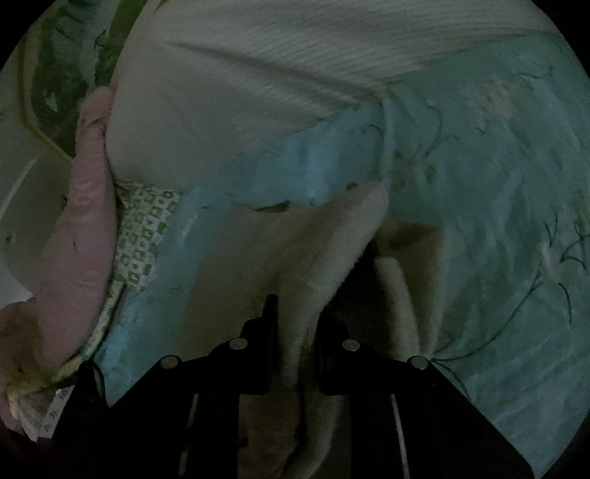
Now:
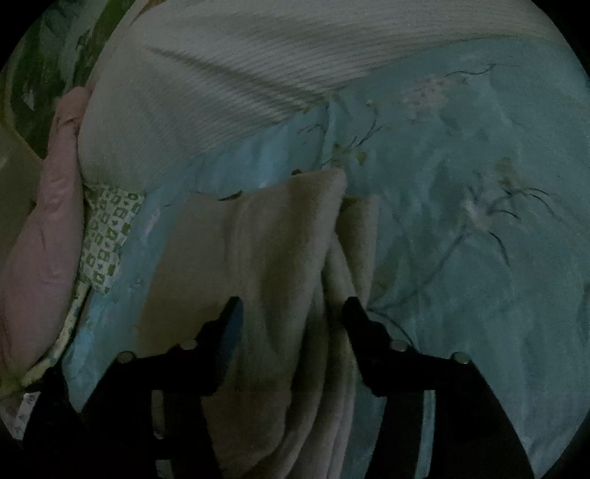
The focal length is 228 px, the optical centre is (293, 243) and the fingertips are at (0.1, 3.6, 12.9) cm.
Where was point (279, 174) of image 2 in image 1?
[330, 184]
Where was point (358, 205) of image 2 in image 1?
[432, 237]
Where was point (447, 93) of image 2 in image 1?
[513, 100]
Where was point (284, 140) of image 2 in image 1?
[334, 142]
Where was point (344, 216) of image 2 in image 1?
[417, 250]
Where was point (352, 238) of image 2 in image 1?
[424, 278]
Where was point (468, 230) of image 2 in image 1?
[541, 279]
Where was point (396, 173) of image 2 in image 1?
[469, 197]
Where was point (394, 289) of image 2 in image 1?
[461, 341]
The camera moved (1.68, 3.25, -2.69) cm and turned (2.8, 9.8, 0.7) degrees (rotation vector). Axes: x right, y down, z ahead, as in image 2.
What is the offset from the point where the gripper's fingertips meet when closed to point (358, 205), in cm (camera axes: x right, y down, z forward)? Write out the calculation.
Match in image 1: (432, 237)
Lens distortion: noticeable, but triangulation still works here
Corrected for the turn = (432, 237) rotated by (-2.8, -9.8, -0.7) degrees = (383, 247)
Parallax in y = 247 - 205 = 42 px
Pixels from centre = 247 - 243 = 4 px
Depth = (focal length × move down - pixels from centre × move ahead) / parallax = (228 × 3.25 - 4 × (-2.69)) / 42 = (741 - (-10.76)) / 42 = 751.76 / 42 = 17.9 cm
Right of the camera ≈ 5.3 cm
Down from the camera ≈ -3.1 cm
Offset = (right, down, depth) - fingertips = (5.3, -3.1, 17.9) - (0.1, 3.6, 12.9) = (5.2, -6.7, 5.0) cm
Would closing now pinch that exact spot? no
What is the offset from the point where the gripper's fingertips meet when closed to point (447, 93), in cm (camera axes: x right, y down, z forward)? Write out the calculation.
Match in image 1: (513, 100)
Lens distortion: too large to triangulate
Depth ≈ 16.0 cm
Right of the camera ≈ 16.4 cm
Down from the camera ≈ -16.0 cm
Offset = (right, down, depth) - fingertips = (16.4, -16.0, 16.0) - (0.1, 3.6, 12.9) = (16.3, -19.6, 3.1) cm
Would closing now pinch that exact spot? no
